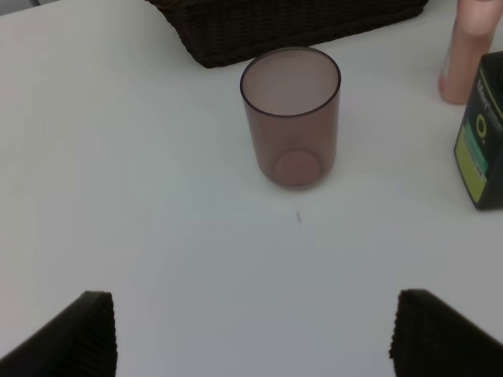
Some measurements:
The sideways correction needed to align the end effector with the pump bottle is 17cm right.
The lateral offset of the dark basket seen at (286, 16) from the gripper fingertips is 4cm right.
Measured along the approach axis, the fingertips are short of the pump bottle by 29cm.
From the wrist cam's viewpoint, getting the tool on the dark basket means going up.
The forward offset of the dark basket from the gripper's fingertips along the gripper's axis is 38cm.
The up/down move of the end effector in its own frame that lines it up with the pump bottle is 2cm up.
